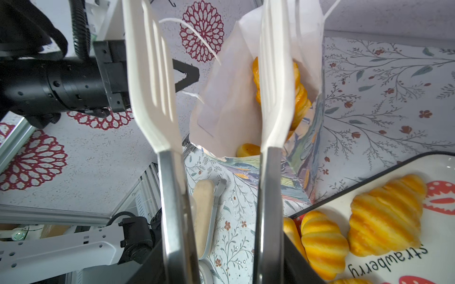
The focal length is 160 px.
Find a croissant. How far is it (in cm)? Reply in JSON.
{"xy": [324, 243], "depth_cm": 24.9}
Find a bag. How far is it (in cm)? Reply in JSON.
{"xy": [225, 107], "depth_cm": 26.6}
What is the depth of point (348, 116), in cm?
36.1
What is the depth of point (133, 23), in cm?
6.8
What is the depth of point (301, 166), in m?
0.17
